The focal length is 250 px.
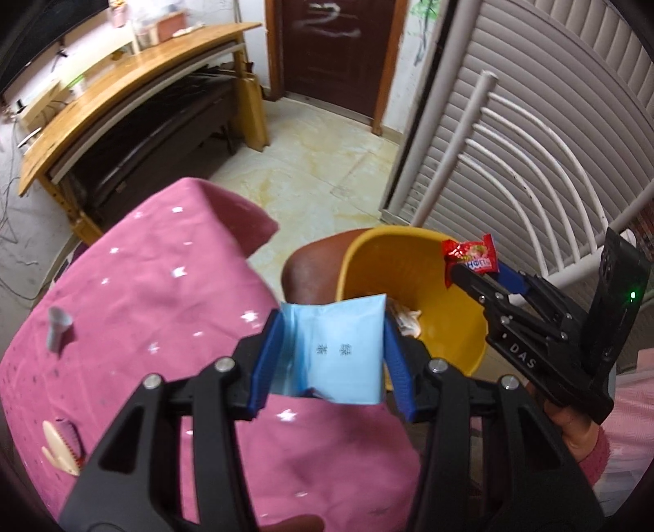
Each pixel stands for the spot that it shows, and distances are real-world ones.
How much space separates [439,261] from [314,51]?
1.584 m

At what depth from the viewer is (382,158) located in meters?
1.363

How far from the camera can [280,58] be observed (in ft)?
4.405

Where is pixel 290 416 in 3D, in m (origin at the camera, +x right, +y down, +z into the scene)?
(-0.028, 0.109, 0.148)

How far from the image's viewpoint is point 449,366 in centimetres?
7.3

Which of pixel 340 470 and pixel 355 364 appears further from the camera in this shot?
pixel 340 470

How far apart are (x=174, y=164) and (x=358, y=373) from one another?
1159mm

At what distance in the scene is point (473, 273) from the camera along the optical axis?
17.0 cm

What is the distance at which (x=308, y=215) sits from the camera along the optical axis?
3.773 ft

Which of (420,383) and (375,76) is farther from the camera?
(375,76)

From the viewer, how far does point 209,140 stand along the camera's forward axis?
1.361 meters

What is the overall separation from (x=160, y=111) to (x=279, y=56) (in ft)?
3.372

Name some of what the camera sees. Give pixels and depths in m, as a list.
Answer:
- blue packet [341, 352]: 0.109 m
- pink-clothed bench [164, 295]: 0.180 m
- yellow bin [454, 327]: 0.411 m

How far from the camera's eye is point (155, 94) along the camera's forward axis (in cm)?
84.1

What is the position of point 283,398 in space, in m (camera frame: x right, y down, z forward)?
(-0.033, 0.097, 0.154)

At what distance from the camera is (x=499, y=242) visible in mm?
806

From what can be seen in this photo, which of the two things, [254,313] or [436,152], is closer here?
[254,313]

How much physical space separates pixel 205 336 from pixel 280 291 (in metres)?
0.823
